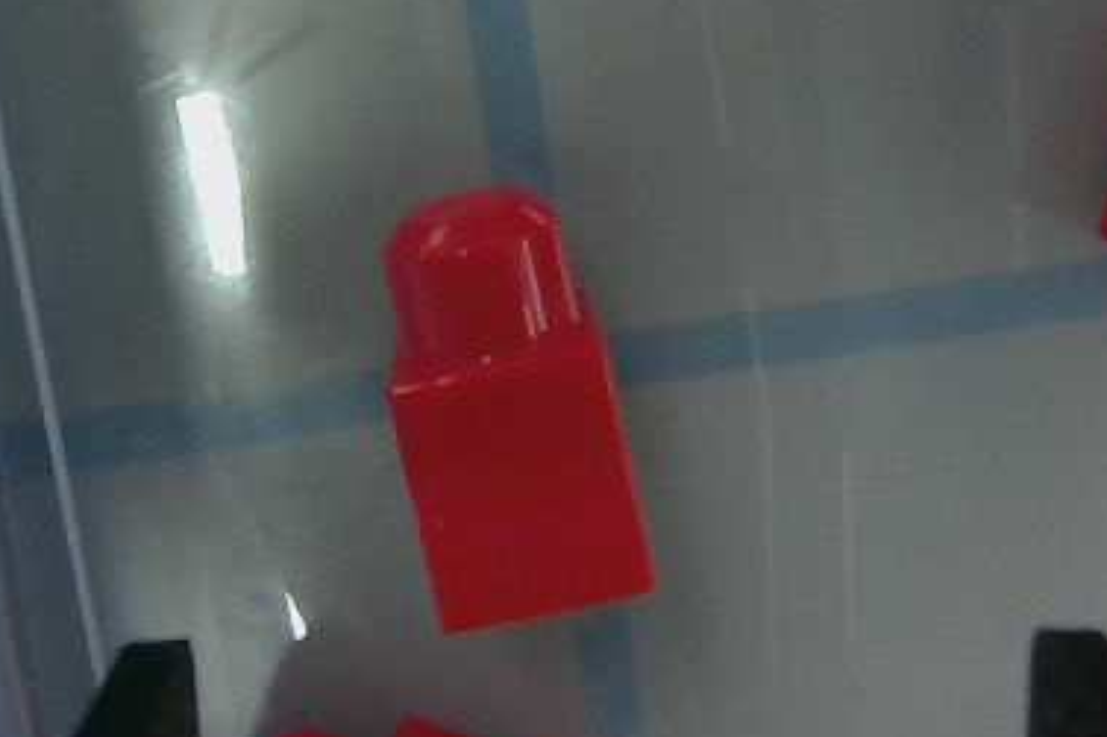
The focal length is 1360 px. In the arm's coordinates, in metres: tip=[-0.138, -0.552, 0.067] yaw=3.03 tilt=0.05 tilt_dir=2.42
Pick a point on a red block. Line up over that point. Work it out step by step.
Red block: at (506, 406)
Going straight down, the gripper lands at: (581, 563)
Gap right in the image: about -0.010 m
Gap up in the image: about 0.023 m
Image right, in the arm's axes = (cos(yaw), sin(yaw)) = (cos(3.03), sin(3.03)) = (-0.994, 0.111)
Image up, in the arm's axes = (-sin(yaw), cos(yaw)) = (-0.111, -0.994)
Move = gap right * image right + gap up * image up = -0.010 * (-0.994, 0.111) + 0.023 * (-0.111, -0.994) = (0.007, -0.024) m
Target = tip + move = (-0.138, -0.552) + (0.007, -0.024) = (-0.131, -0.576) m
Distance to move = sqrt(0.007^2 + (-0.024)^2) = 0.025 m
Lined up to begin with (within 0.02 m)? 0.025 >= 0.02, so no
